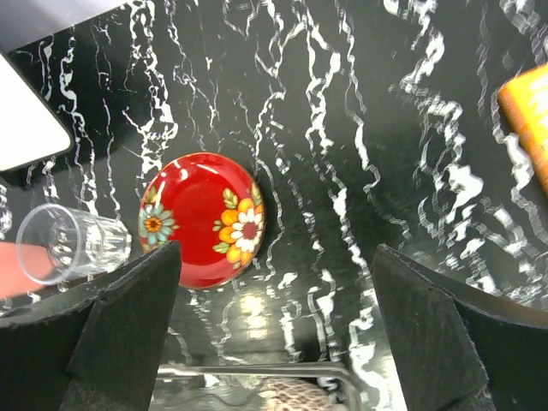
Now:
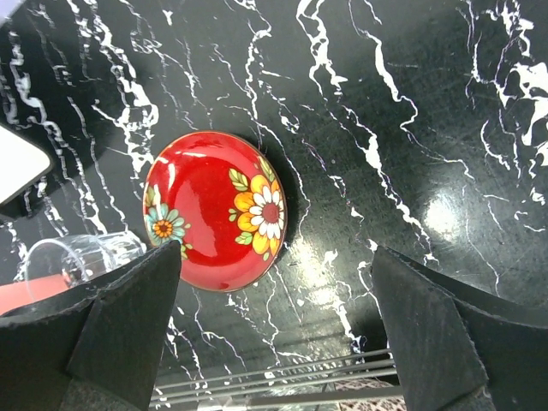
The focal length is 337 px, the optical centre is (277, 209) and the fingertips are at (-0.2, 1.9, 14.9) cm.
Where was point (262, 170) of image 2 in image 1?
[251, 195]
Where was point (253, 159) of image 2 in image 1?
[246, 185]
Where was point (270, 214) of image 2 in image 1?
[248, 231]
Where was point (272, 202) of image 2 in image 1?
[253, 222]
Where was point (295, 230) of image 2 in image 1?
[265, 250]
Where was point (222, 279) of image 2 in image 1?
[191, 279]
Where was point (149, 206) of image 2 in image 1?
[147, 203]
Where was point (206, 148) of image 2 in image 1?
[211, 167]
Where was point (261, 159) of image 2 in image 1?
[253, 186]
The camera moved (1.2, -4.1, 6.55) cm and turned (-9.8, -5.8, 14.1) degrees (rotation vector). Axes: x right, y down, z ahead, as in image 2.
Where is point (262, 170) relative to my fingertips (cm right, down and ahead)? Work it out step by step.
In image 1: (251, 195)
Lens distortion: small
Corrected for the turn = (251, 195) rotated by (9.8, 5.8, -14.1) degrees = (275, 140)
Shift in y = 140 - 170 = -30 px
Pixels from centre = 140 - 209 = -69 px
Depth = (focal length * move down - pixels from centre * move ahead) / shift = (337 * (-4.1) - (-69) * 6.55) / (-30) = (-1381.7 - (-451.95)) / (-30) = -929.75 / (-30) = 31.0 cm
Right of the camera = (x - centre x) * depth / focal length = (262 - 277) * 31.0 / 337 = -1.4 cm
Down from the camera = (y - centre y) * depth / focal length = (170 - 209) * 31.0 / 337 = -3.6 cm
Offset = (right, down, depth) - fingertips = (-1.4, -3.6, 31.0) - (-0.2, 1.9, 14.9) = (-1.2, -5.5, 16.1) cm
If I closed now, would that point be between the fingertips? no
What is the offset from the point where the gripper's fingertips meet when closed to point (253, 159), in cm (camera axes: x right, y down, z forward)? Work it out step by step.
In image 1: (246, 185)
Lens distortion: small
Corrected for the turn = (246, 185) rotated by (9.8, 5.8, -14.1) degrees = (267, 131)
Shift in y = 131 - 159 = -28 px
Pixels from centre = 131 - 209 = -78 px
Depth = (focal length * move down - pixels from centre * move ahead) / shift = (337 * (-4.1) - (-78) * 6.55) / (-28) = (-1381.7 - (-510.9)) / (-28) = -870.8 / (-28) = 31.1 cm
Right of the camera = (x - centre x) * depth / focal length = (253 - 277) * 31.1 / 337 = -2.2 cm
Down from the camera = (y - centre y) * depth / focal length = (159 - 209) * 31.1 / 337 = -4.6 cm
Offset = (right, down, depth) - fingertips = (-2.2, -4.6, 31.1) - (-0.2, 1.9, 14.9) = (-2.0, -6.5, 16.2) cm
If I closed now, would that point be between the fingertips? no
